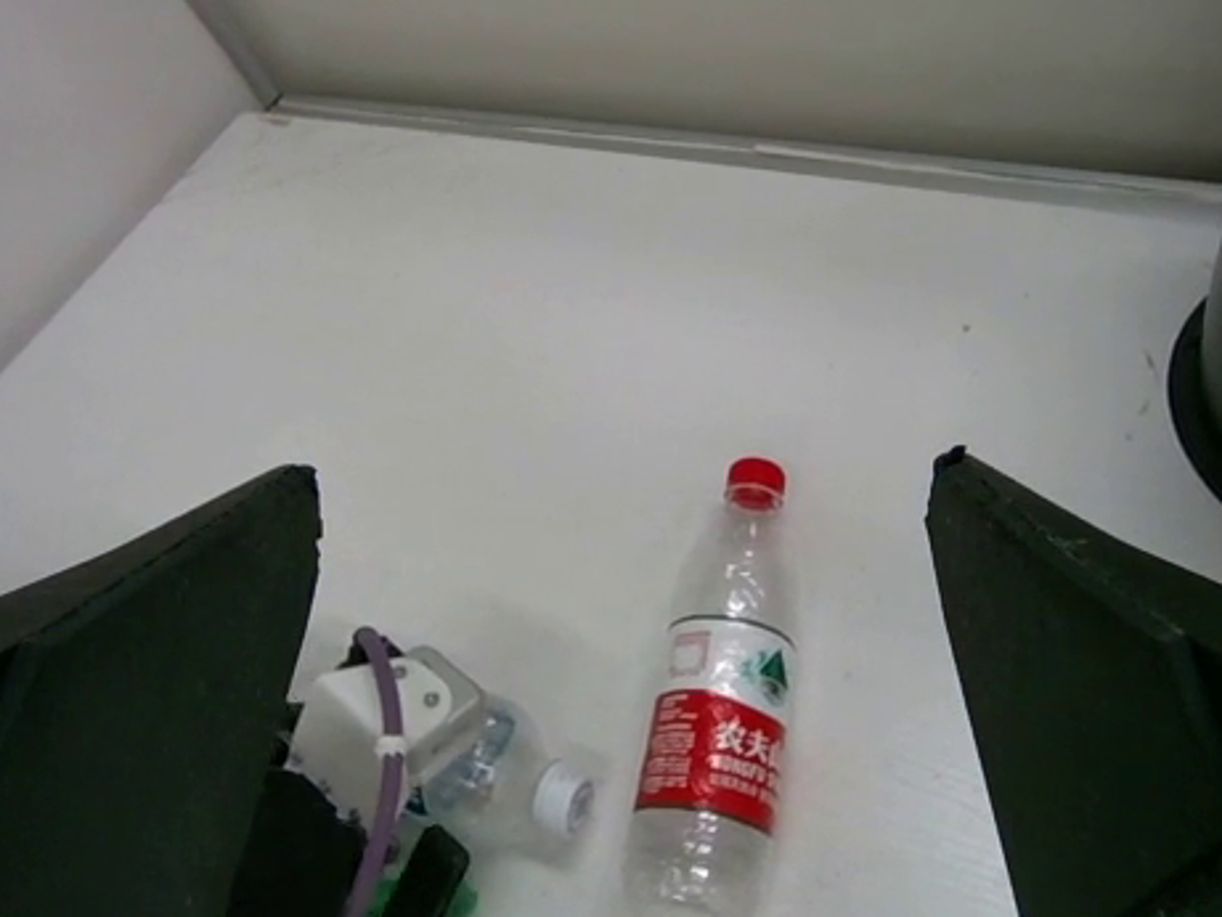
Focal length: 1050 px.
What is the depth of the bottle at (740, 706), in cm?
48.5
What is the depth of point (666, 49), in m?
0.817
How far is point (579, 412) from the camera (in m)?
0.676
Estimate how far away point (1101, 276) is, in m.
0.645
